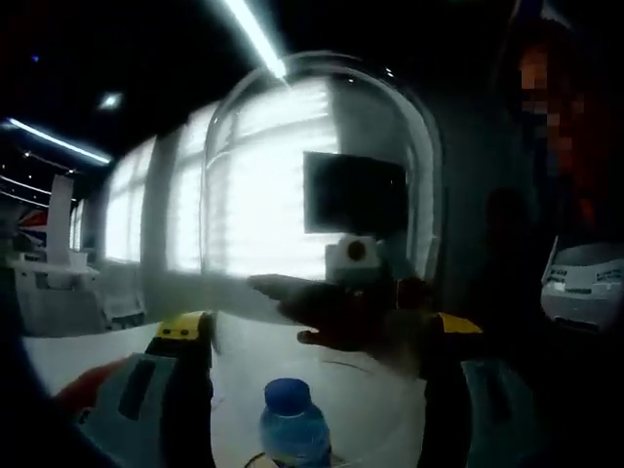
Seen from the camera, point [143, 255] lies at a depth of 1.8 m.
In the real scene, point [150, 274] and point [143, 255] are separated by 0.3 m, point to point.
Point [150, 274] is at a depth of 1.7 m.
